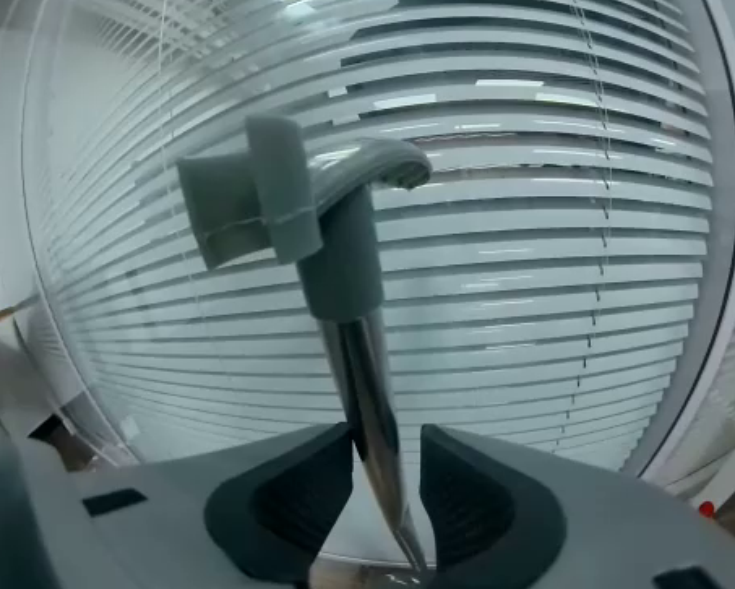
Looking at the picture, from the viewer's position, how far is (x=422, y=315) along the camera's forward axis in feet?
0.593

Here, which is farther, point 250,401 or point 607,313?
point 250,401

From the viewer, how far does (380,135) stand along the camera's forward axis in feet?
0.488

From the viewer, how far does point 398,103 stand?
14.0 cm

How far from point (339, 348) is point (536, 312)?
16.0 cm

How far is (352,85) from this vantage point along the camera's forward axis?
141mm

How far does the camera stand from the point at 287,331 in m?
0.208

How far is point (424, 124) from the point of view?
141 millimetres

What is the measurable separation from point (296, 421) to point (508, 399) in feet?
0.708

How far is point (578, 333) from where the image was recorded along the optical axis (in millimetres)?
157

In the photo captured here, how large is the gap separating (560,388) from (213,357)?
34.9 cm

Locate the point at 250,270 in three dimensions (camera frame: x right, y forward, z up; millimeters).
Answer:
(-98, 198, 21)

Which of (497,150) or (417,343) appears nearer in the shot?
(497,150)

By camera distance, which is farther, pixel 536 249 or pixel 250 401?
pixel 250 401

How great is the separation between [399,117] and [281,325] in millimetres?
183

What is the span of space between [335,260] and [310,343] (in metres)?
0.155

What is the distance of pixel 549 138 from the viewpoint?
0.125m

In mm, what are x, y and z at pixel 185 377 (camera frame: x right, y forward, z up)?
(-231, 265, -100)

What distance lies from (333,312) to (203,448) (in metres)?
0.427

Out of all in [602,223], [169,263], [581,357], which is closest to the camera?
[602,223]

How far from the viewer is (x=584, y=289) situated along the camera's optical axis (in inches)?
5.79

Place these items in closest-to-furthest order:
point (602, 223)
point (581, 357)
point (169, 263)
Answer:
1. point (602, 223)
2. point (581, 357)
3. point (169, 263)

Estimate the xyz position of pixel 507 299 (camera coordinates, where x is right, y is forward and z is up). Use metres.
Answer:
(0.102, 0.164, -0.003)
